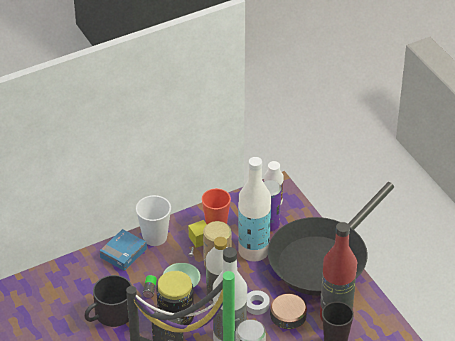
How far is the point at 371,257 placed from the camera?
184.45 inches

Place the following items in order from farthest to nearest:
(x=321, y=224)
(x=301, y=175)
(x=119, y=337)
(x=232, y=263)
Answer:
(x=301, y=175) > (x=321, y=224) > (x=119, y=337) > (x=232, y=263)

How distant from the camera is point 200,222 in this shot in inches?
138.68

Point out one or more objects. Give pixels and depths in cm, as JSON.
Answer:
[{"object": "can", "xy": [288, 311], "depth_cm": 332.8}, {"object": "cup", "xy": [216, 205], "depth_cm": 355.9}]

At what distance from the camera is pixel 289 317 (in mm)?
3315

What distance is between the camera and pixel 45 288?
342.6 centimetres

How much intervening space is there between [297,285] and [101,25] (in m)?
2.105

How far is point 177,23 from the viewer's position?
3.531 metres

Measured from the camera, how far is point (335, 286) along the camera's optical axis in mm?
3238

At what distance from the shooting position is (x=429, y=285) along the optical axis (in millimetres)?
4597

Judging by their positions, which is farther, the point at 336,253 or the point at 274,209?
the point at 274,209

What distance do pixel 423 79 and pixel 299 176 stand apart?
549mm

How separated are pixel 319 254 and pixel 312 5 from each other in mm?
2311

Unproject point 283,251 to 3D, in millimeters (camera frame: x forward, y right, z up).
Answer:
(3505, 136, -197)

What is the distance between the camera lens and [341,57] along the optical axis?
5411mm

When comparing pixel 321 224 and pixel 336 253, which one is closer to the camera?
pixel 336 253

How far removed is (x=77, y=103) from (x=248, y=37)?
6.709 feet

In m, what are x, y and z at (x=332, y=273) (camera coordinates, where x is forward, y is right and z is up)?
(3.214, 0.235, -0.232)
